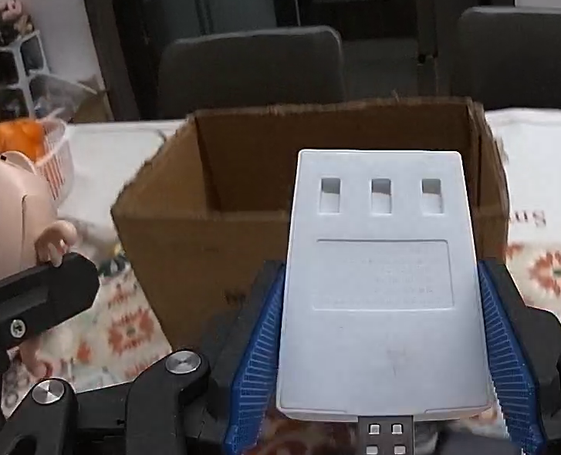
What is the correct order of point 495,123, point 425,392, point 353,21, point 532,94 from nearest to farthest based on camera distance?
1. point 425,392
2. point 495,123
3. point 532,94
4. point 353,21

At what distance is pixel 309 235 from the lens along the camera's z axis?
0.364 feet

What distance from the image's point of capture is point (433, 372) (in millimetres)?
92

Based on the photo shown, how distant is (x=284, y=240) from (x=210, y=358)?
0.167 m

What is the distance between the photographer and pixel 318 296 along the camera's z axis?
0.341ft

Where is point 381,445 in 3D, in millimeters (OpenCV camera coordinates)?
(18, 44, 87)

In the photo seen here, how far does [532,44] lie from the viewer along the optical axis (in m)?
0.688

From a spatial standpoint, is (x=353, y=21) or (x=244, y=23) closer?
(x=244, y=23)

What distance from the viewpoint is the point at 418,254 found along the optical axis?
0.338 feet

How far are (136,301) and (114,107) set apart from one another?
5.316ft

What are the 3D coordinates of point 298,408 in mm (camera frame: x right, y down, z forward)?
(2, 39, 98)

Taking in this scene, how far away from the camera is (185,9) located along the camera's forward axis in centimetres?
163.4

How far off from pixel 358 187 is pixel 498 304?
4.5 cm

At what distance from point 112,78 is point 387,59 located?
1.866 m

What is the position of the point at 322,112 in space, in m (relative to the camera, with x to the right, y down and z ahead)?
(0.031, -0.086, 0.349)

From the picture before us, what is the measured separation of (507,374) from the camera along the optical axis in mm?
77

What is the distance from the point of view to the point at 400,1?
2967mm

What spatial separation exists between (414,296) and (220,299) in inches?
7.99

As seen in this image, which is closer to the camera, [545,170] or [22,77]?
[545,170]

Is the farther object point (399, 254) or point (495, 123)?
point (495, 123)

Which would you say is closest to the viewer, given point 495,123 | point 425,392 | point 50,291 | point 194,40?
point 425,392

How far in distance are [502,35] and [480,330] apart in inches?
30.83

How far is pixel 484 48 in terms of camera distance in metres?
0.724
